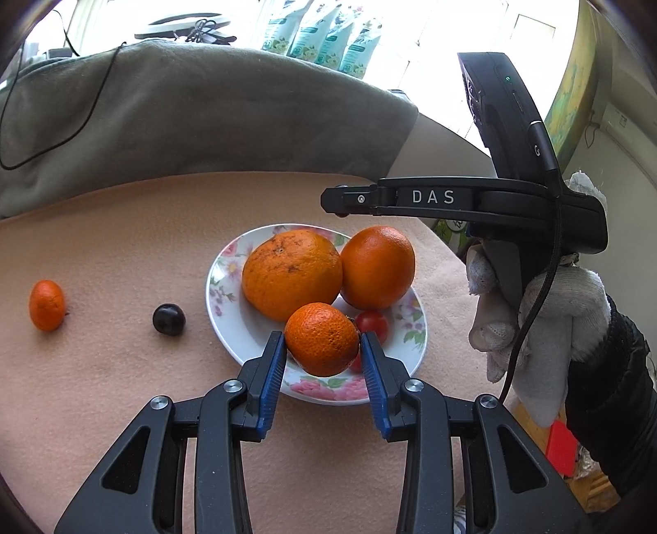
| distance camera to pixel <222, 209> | 27.3 cm |
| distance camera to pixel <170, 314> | 15.0 cm |
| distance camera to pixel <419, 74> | 107.0 cm |
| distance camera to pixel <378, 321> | 18.6 cm |
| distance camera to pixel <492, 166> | 68.4 cm |
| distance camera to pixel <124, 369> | 12.3 cm |
